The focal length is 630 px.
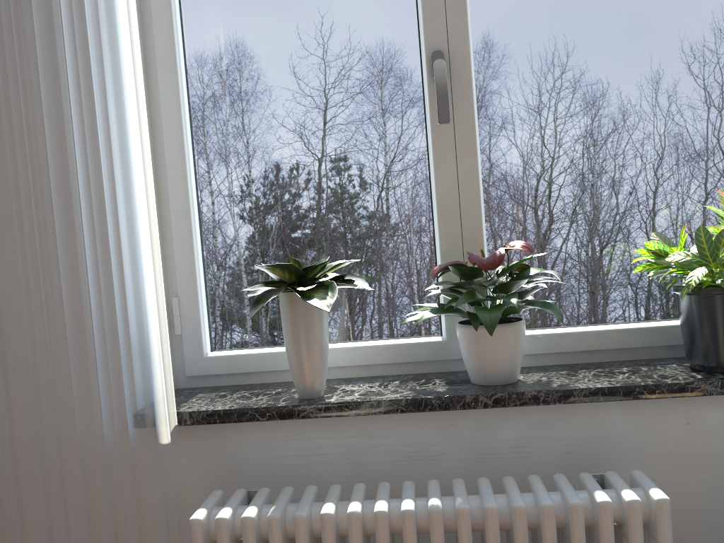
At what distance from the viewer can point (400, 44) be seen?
1.55 metres

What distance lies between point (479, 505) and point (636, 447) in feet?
1.27

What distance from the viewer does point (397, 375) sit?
1550 millimetres

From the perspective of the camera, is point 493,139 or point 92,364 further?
point 493,139

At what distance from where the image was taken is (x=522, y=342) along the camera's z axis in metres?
1.36

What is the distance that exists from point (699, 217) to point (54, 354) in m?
1.50

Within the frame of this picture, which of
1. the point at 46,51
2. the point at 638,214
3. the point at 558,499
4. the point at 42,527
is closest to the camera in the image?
the point at 558,499

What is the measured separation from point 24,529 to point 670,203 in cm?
164

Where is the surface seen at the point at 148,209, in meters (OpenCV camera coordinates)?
(-0.44, -0.15, 1.30)

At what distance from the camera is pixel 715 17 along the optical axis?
4.87ft

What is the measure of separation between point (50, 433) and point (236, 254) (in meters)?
0.59

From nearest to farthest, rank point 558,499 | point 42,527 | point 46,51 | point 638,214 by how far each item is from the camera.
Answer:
point 558,499 → point 46,51 → point 42,527 → point 638,214

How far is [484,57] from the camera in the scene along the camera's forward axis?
154 centimetres

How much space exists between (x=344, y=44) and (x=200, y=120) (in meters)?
0.41

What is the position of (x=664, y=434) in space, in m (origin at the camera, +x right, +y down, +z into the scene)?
(0.62, 0.31, 1.30)

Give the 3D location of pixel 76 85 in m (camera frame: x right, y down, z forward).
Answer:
(-0.58, -0.40, 1.27)

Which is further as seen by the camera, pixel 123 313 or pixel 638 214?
pixel 638 214

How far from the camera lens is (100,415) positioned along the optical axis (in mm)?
1336

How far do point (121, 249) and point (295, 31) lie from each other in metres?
0.71

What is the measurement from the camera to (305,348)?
135 cm

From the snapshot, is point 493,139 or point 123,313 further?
point 493,139

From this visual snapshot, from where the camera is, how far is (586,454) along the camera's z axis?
1.31m

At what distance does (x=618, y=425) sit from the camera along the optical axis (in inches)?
51.3
